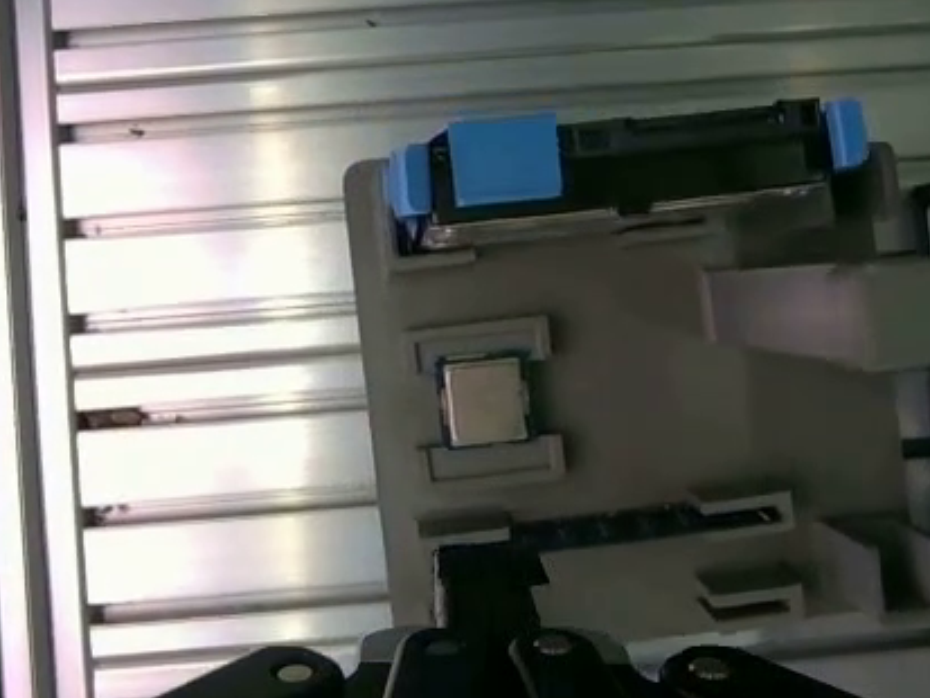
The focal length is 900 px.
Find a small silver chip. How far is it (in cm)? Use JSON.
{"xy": [483, 390], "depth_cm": 35.1}
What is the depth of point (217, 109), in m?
0.375
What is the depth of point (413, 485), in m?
0.359
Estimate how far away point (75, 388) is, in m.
0.368
